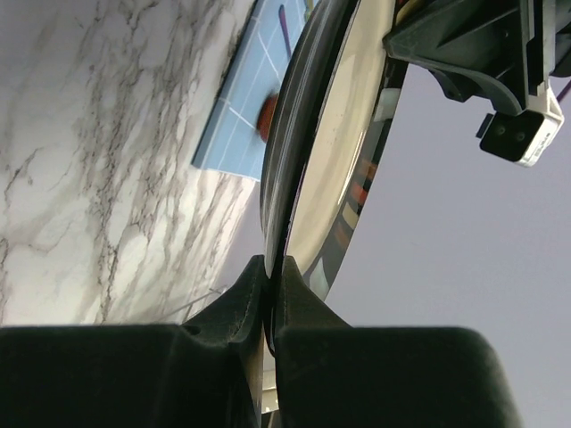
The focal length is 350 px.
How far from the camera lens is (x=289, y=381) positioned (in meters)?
0.03

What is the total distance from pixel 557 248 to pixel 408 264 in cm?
25.2

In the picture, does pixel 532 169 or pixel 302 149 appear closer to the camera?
pixel 302 149

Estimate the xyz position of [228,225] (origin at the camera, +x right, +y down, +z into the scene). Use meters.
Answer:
(-0.102, 0.016, 0.608)

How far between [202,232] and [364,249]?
1.068 feet

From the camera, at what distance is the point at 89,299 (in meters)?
0.28

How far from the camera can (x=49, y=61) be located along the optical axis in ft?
0.52

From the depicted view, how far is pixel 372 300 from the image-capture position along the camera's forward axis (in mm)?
667

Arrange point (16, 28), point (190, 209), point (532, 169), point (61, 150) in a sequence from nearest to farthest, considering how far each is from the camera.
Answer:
point (16, 28), point (61, 150), point (190, 209), point (532, 169)

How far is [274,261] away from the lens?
0.12 metres

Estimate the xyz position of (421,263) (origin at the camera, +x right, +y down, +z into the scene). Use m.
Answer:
(0.248, 0.089, 0.649)

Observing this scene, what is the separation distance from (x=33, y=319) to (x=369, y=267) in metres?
0.55

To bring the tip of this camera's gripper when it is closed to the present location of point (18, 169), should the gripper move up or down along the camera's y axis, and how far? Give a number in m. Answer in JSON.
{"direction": "up", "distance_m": 0.042}

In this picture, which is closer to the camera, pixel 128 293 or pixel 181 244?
pixel 128 293

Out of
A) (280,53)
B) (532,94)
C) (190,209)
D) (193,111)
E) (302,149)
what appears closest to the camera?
(302,149)

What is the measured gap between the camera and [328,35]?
4.02 inches

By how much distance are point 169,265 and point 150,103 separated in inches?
8.83

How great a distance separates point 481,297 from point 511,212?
0.16 meters

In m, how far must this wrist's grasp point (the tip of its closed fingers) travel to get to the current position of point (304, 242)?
0.07

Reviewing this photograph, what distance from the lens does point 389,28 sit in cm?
21.4

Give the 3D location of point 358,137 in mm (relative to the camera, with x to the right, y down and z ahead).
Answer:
(52, -58, 258)

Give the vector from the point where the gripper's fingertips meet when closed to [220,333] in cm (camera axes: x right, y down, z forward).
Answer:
(-0.8, 0.4, -7.8)

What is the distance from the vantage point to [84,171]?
8.28 inches

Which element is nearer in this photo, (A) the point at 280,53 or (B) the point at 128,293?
(B) the point at 128,293

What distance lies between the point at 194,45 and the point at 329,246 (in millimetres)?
183

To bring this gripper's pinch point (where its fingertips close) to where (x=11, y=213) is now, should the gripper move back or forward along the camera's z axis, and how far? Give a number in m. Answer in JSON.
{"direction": "forward", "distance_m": 0.024}

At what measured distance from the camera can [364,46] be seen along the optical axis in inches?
8.53
